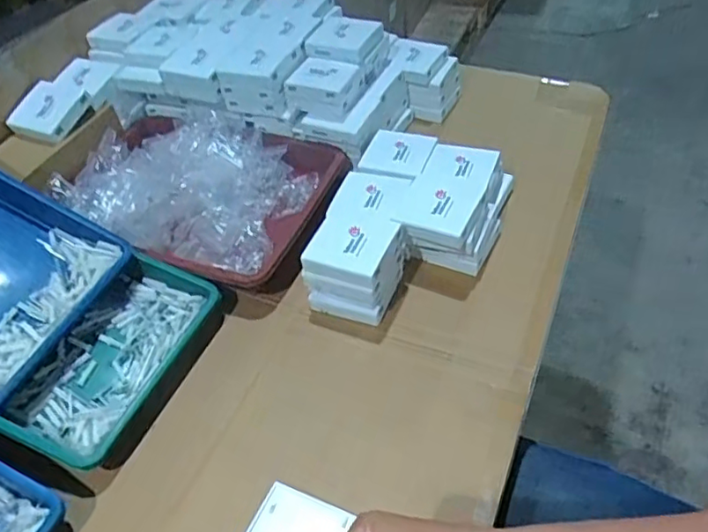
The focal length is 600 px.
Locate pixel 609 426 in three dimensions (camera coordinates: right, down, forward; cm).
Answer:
(57.9, 36.4, 135.2)

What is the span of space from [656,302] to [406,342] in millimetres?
1265

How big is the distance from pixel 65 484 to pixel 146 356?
0.483 ft

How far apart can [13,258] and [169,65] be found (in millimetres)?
327

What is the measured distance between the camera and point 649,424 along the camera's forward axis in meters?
1.352

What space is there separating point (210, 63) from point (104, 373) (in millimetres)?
426

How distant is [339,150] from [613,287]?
1.120m

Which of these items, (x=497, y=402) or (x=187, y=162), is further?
(x=187, y=162)

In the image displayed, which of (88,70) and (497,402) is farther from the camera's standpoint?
(88,70)

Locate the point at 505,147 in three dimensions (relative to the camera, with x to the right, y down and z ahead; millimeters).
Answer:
(291, -227, 1145)

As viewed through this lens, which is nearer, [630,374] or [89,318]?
[89,318]

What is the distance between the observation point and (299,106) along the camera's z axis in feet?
2.594

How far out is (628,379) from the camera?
142.2cm

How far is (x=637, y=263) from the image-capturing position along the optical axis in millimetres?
1725

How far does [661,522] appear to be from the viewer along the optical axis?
1.172ft

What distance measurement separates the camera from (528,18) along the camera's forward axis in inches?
103.87

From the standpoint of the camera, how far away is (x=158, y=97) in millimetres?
851

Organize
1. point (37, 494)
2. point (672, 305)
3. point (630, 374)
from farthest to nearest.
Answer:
1. point (672, 305)
2. point (630, 374)
3. point (37, 494)

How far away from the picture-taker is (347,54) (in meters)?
0.791

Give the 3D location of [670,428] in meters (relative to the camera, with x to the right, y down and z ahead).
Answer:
(0.707, 0.363, 1.333)

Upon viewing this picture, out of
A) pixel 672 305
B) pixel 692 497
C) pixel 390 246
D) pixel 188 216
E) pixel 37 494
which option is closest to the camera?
pixel 37 494

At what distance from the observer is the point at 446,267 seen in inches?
27.94

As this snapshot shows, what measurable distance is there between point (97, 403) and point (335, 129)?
0.439m
